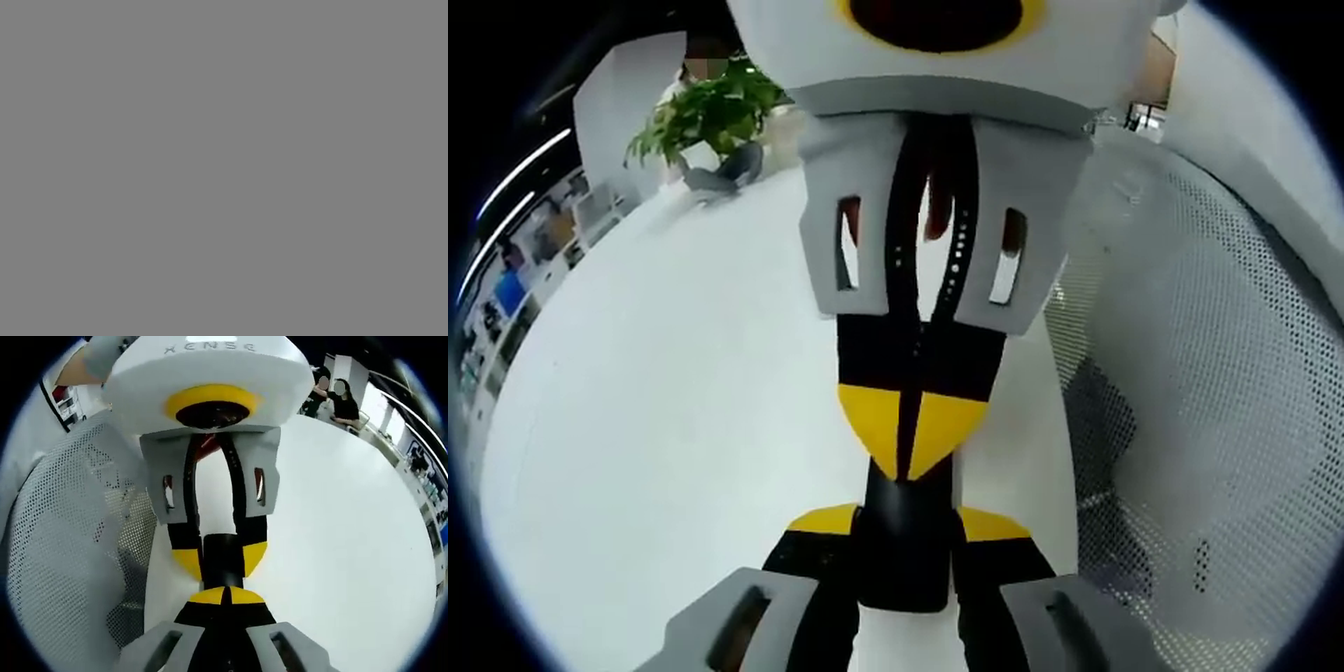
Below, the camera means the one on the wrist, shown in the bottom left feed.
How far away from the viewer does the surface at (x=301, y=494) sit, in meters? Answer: 0.219 m
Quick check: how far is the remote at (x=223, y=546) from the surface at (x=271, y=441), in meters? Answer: 0.114 m
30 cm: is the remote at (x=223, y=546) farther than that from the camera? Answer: no
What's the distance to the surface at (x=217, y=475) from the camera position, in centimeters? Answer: 23.9 cm
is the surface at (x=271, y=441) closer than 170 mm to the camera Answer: yes
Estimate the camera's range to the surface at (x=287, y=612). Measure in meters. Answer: 0.125 m
